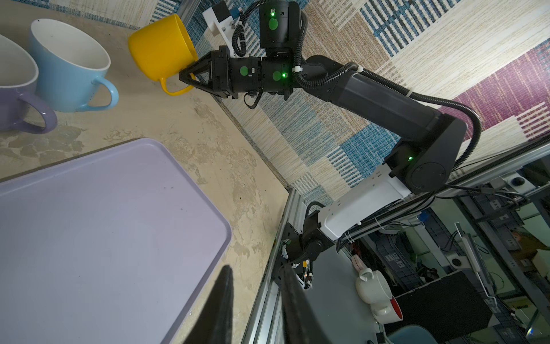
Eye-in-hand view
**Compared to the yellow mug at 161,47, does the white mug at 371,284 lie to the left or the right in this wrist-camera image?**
Right

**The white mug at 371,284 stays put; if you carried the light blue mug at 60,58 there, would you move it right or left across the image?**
Right

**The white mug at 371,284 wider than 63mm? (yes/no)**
Yes

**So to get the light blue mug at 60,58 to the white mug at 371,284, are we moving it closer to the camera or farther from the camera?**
Farther

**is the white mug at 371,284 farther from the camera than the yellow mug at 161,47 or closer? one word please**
Farther

